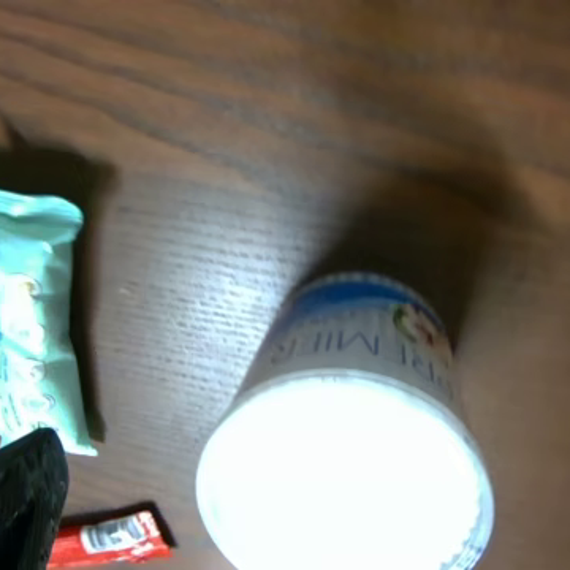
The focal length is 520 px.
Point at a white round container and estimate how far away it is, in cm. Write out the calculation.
Position in the image: (344, 482)
Edge pixels: (222, 421), (461, 421)
Apparent size = 461 − 222 = 239 px
Physical size ≈ 6.1 cm
Depth = focal length × physical size / apparent size = 520 × 6.1 / 239 = 13.3 cm
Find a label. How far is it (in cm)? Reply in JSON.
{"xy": [355, 325], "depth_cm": 15.3}
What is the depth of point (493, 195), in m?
0.18
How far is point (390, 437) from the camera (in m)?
0.13
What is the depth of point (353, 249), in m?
0.20
